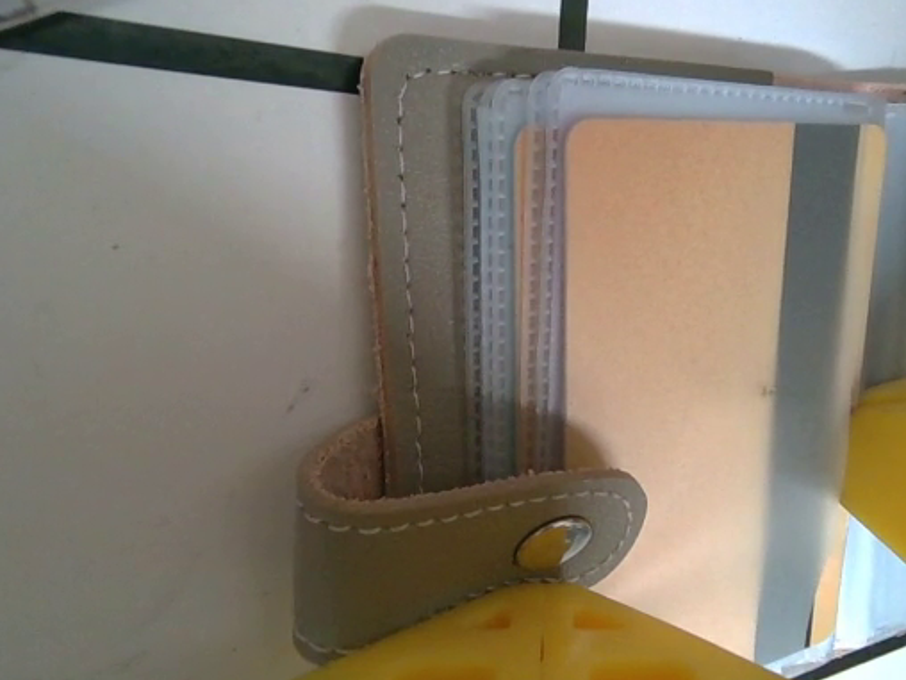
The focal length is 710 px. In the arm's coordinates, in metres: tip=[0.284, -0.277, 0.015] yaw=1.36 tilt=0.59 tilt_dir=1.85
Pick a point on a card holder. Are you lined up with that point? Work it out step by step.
Card holder: at (420, 286)
Where the gripper would land: (516, 594)
Offset right in the image ≈ -0.015 m
Offset up in the image ≈ 0.045 m
Image right, in the arm's axes = (cos(yaw), sin(yaw)) = (cos(1.36), sin(1.36)) = (0.209, 0.978)
Image up, in the arm's axes = (-sin(yaw), cos(yaw)) = (-0.978, 0.209)
Move = offset right × image right + offset up × image up = -0.015 × (0.209, 0.978) + 0.045 × (-0.978, 0.209) = (-0.047, -0.005) m
Goal = tip + move = (0.284, -0.277) + (-0.047, -0.005) = (0.237, -0.282) m
Length of the move = √((-0.047)² + (-0.005)²) = 0.047 m
Lined up (within 0.02 m)? 0.047 ≥ 0.02, so no
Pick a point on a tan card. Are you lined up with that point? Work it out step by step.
Tan card: at (678, 340)
Where the gripper would land: (516, 594)
Offset right in the image ≈ 0.018 m
Offset up in the image ≈ 0.038 m
Image right, in the arm's axes = (cos(yaw), sin(yaw)) = (cos(1.36), sin(1.36)) = (0.209, 0.978)
Image up, in the arm's axes = (-sin(yaw), cos(yaw)) = (-0.978, 0.209)
Move = offset right × image right + offset up × image up = 0.018 × (0.209, 0.978) + 0.038 × (-0.978, 0.209) = (-0.033, 0.026) m
Goal = tip + move = (0.284, -0.277) + (-0.033, 0.026) = (0.251, -0.251) m
Length of the move = √((-0.033)² + 0.026²) = 0.042 m
Lined up (within 0.02 m)? 0.042 ≥ 0.02, so no
